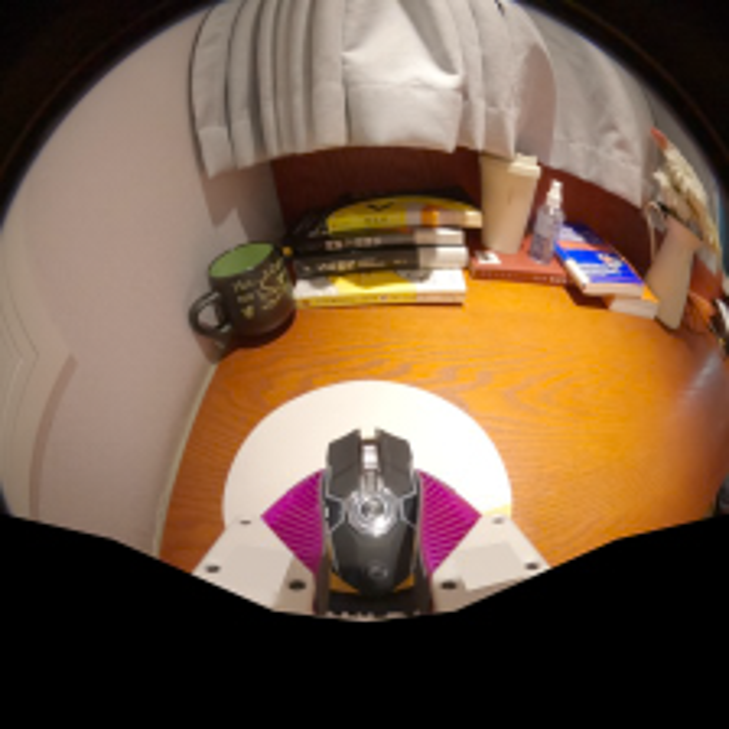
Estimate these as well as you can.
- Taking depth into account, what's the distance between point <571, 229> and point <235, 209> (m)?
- Approximately 0.574 metres
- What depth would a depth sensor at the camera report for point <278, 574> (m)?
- Approximately 0.065 metres
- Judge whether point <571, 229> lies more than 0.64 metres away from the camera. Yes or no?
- No
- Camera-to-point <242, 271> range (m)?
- Approximately 0.253 metres
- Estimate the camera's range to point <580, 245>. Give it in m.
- Approximately 0.346 metres
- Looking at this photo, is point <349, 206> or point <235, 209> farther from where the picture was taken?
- Point <349, 206>
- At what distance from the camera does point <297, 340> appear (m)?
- Approximately 0.322 metres
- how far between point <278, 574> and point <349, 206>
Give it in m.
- Approximately 0.425 metres
